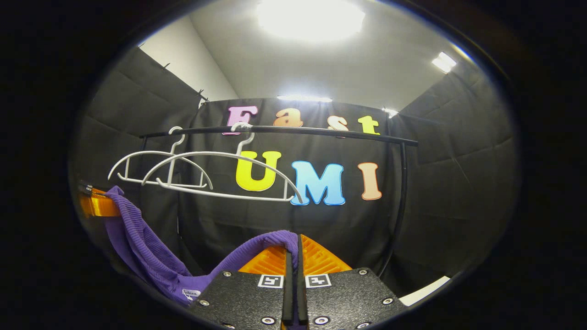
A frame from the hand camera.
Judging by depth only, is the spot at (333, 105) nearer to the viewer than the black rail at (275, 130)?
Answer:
Nope
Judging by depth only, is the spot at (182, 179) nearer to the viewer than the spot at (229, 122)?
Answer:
Yep
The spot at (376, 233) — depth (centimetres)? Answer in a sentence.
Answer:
The camera's distance to the spot at (376, 233) comes out to 87.3 cm.
